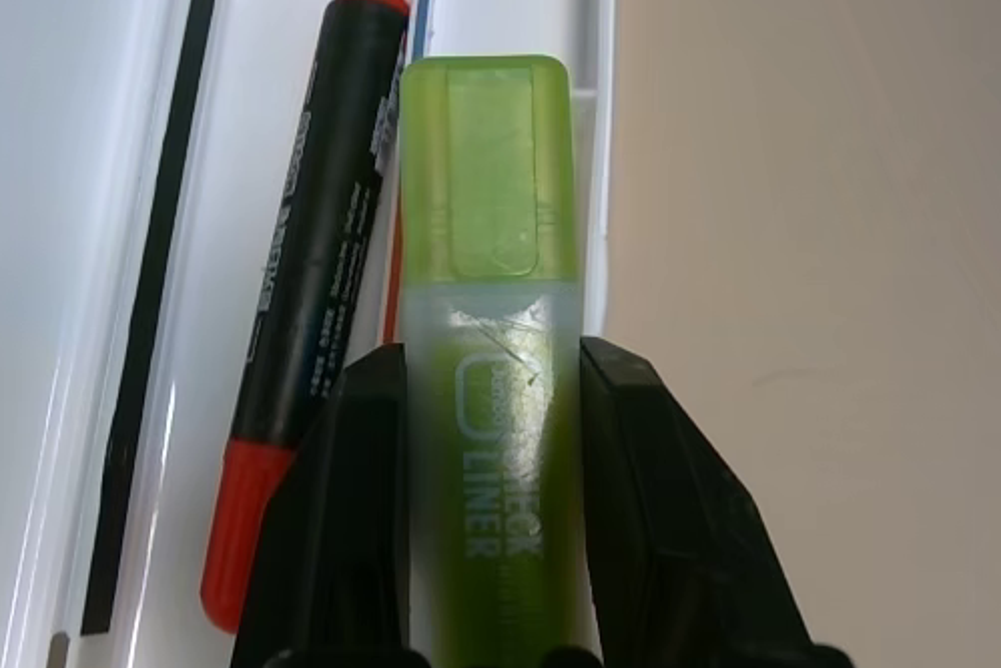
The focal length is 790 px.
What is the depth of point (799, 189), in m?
0.15
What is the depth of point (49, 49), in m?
0.14
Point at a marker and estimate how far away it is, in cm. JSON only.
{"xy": [301, 297], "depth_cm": 14.4}
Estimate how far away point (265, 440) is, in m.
0.14
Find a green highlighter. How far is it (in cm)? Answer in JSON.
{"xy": [492, 356], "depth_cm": 10.4}
